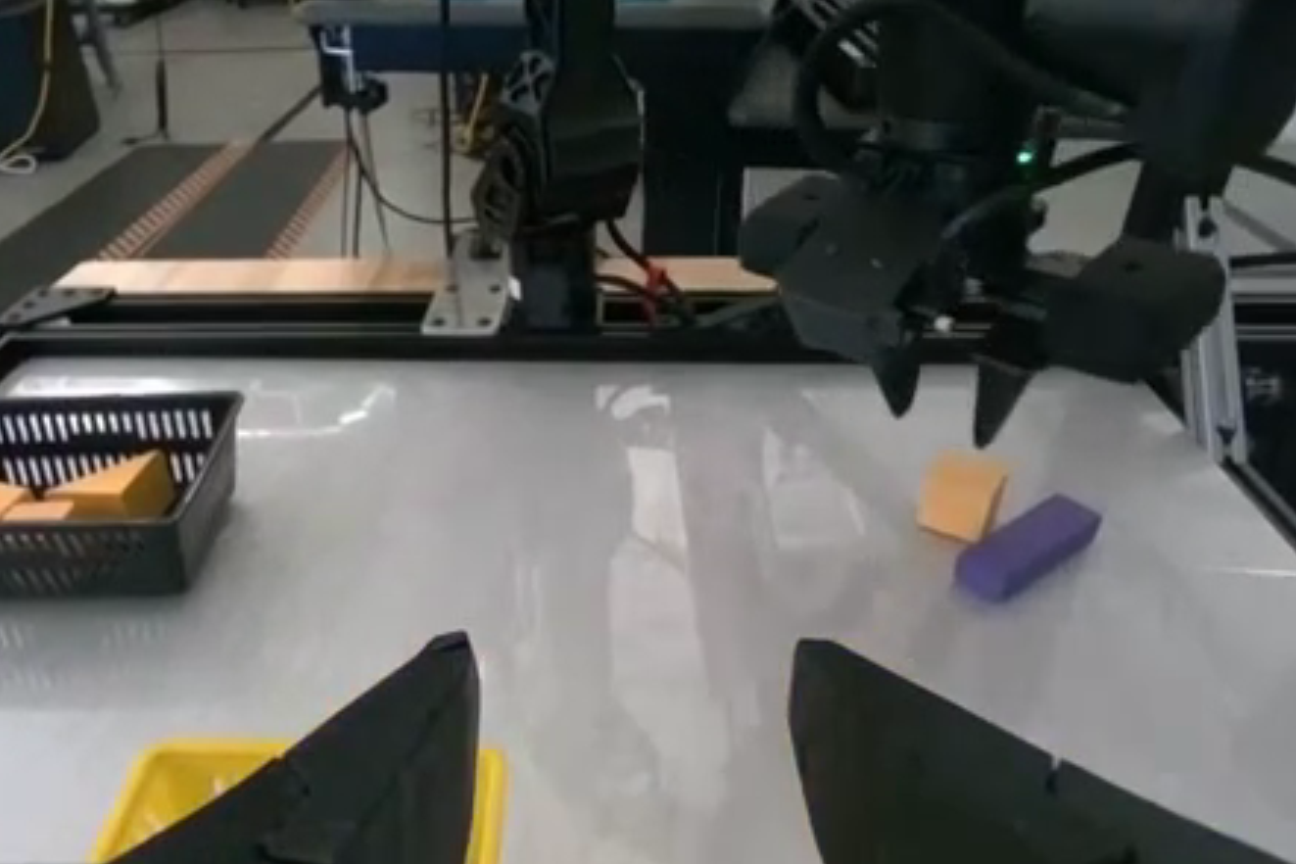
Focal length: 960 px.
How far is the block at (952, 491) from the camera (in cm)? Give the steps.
Real size: about 3.9 cm
Opposite edges: (920, 483), (999, 505)
Apparent size = sqrt((999 - 920)^2 + (505 - 483)^2) = 82 px
Depth = focal length * real size / apparent size = 960 * 3.9 / 82 = 45.7 cm
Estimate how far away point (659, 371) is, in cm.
65.0
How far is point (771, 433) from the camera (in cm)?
58.2
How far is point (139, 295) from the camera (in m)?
0.766
